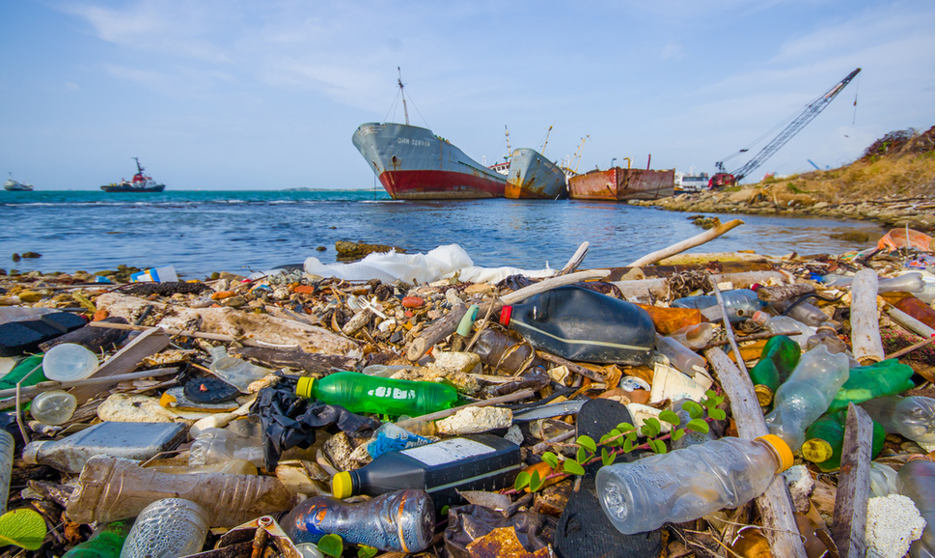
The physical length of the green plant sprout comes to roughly 242 mm.
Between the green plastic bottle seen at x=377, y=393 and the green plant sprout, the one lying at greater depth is the green plastic bottle.
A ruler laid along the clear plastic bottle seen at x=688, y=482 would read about 190 mm.
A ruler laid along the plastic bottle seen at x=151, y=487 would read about 212 mm.
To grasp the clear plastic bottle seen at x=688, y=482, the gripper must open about 67 mm.
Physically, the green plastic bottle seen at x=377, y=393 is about 221 mm in length.
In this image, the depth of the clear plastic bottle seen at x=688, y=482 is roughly 426 mm.
